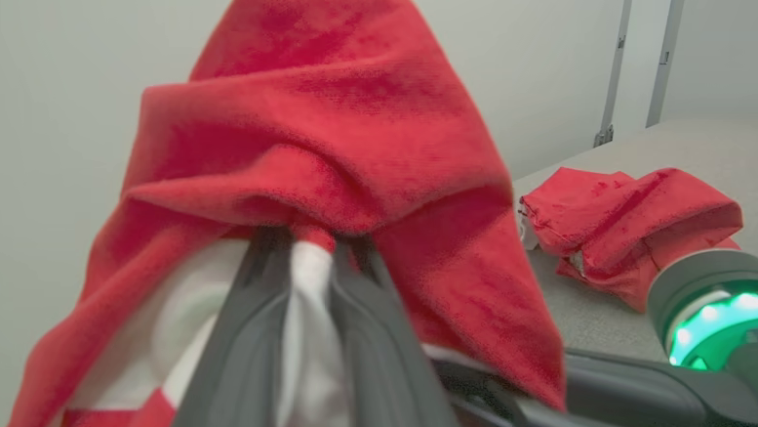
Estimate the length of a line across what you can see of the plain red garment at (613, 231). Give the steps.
Real span: about 14.7 cm
Edge pixels: (557, 270), (694, 177)
Apparent span = sqrt((694 - 557)^2 + (270 - 177)^2) = 166 px
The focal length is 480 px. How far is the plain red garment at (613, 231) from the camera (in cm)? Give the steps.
Depth = focal length * real span / apparent span = 480 * 14.7 / 166 = 42.5 cm
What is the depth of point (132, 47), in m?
0.59
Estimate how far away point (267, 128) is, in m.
0.09
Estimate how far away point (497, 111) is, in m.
1.11
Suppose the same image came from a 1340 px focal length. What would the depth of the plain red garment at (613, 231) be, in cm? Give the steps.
Depth = focal length * real span / apparent span = 1340 * 14.7 / 166 = 118.7 cm
